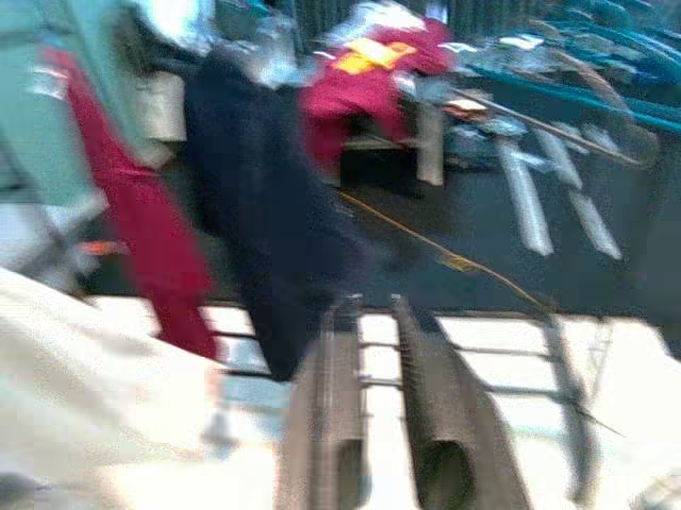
Input: Could you estimate how much farther the spot at pixel (578, 449) is from the camera than the spot at pixel (175, 56)? [mm] Answer in JSON.
Output: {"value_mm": 333}
Input: Could you estimate how much farther the spot at pixel (649, 392) is from the camera than the spot at pixel (271, 186)? [mm] Answer in JSON.
Output: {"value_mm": 431}
Input: Could you estimate how much farther the spot at pixel (601, 439) is from the camera than the spot at pixel (82, 119)? [mm] Answer in JSON.
Output: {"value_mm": 335}
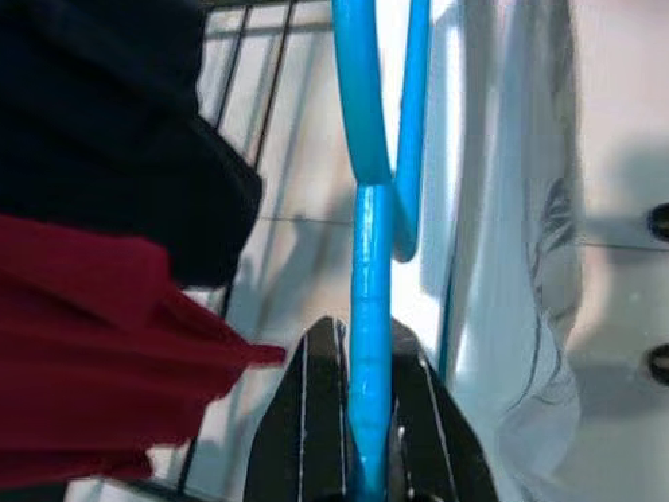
Input: Could you estimate how much farther the spot at pixel (102, 454) is from the camera than the spot at pixel (438, 54)? [mm] Answer in JSON.
Output: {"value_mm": 480}
Input: Could you estimate how much farther the spot at pixel (467, 190) is from the camera than the spot at pixel (450, 455)? [mm] Answer in JSON.
Output: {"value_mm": 49}
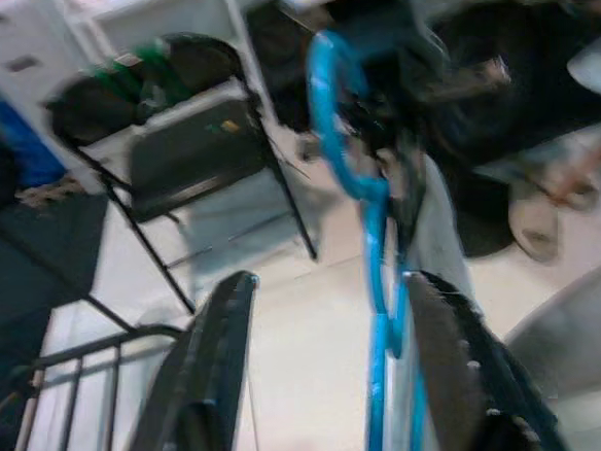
Input: Could you estimate how much farther the spot at pixel (92, 126) is from the camera than the spot at pixel (188, 423)? [mm] Answer in JSON.
Output: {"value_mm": 822}
